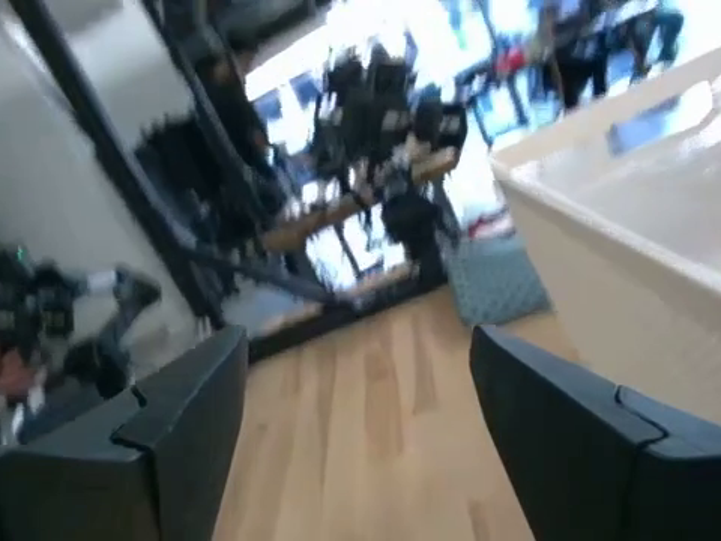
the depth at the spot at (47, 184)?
333.2 cm
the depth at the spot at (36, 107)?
319.2 cm
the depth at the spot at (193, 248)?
74.7 cm
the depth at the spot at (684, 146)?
43.0 cm
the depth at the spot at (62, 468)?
4.0 cm
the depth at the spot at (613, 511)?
6.7 cm
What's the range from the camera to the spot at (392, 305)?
78.3 cm
